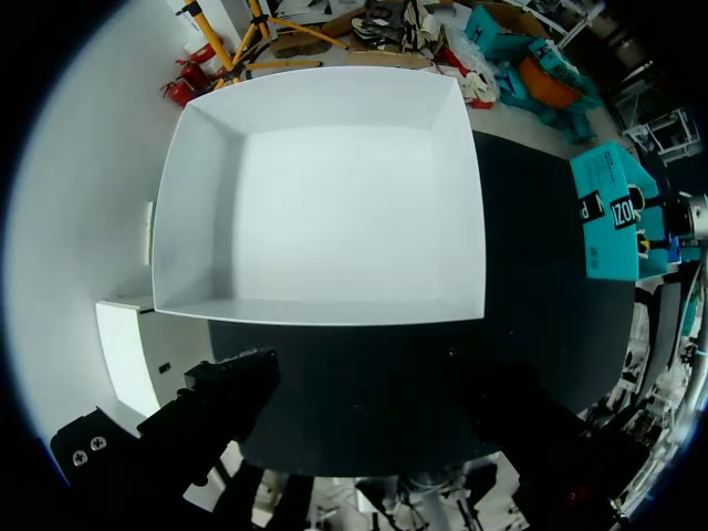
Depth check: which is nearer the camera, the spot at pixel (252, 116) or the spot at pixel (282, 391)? the spot at pixel (252, 116)
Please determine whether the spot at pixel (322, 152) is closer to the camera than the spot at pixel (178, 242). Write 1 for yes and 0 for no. 0
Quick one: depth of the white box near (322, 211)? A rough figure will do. ~343 millimeters
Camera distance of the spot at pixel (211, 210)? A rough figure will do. ~329 millimeters
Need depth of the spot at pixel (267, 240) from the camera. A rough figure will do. ~342 millimeters
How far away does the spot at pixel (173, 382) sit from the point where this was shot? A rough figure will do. ~865 millimeters
